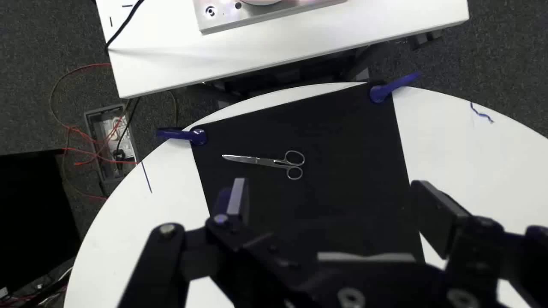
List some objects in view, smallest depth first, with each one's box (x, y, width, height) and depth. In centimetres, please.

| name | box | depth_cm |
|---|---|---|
| blue clamp | [369, 71, 51, 33] | 49.1 |
| black cloth | [193, 83, 230, 176] | 53.4 |
| silver scissors | [222, 150, 83, 30] | 53.5 |
| blue clamp | [156, 128, 51, 17] | 53.6 |

